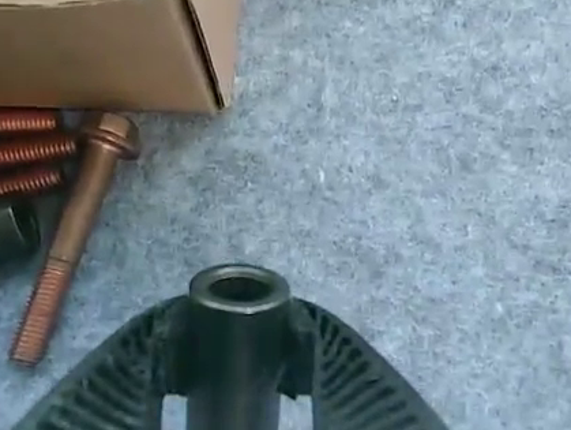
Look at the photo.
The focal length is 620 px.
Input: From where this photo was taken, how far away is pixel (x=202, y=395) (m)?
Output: Estimated at 0.115 m.
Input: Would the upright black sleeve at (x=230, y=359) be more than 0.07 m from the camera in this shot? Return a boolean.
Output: true
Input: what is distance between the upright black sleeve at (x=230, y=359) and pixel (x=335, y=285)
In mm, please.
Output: They're about 66 mm apart.
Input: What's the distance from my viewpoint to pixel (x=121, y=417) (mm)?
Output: The depth is 92 mm.
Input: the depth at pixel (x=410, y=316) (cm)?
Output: Roughly 17.0 cm from the viewpoint.
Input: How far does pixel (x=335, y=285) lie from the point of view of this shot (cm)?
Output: It's about 17.3 cm away.
